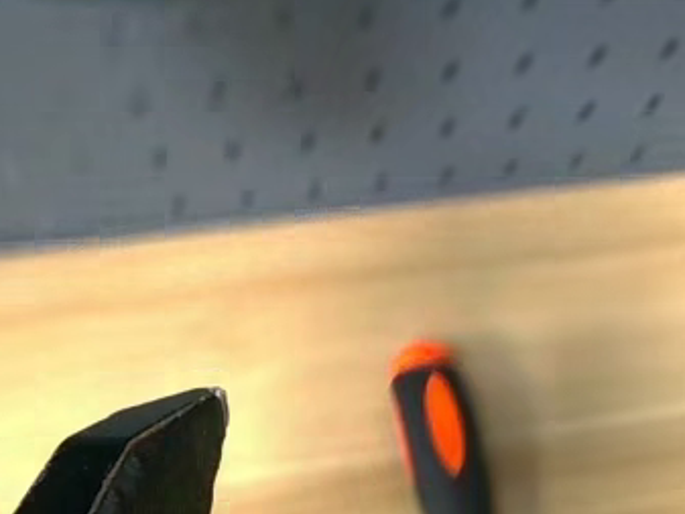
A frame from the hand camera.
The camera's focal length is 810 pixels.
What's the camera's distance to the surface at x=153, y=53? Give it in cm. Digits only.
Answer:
27
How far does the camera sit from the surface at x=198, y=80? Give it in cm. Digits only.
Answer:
28
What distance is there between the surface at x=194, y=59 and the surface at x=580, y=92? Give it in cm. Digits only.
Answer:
13
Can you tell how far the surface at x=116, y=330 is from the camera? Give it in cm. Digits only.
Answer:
30
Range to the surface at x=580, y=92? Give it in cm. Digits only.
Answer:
29
